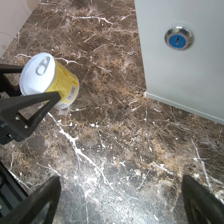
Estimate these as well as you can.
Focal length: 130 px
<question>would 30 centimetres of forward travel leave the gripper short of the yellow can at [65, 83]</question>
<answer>Nope</answer>
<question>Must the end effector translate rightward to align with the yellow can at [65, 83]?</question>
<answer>Nope</answer>
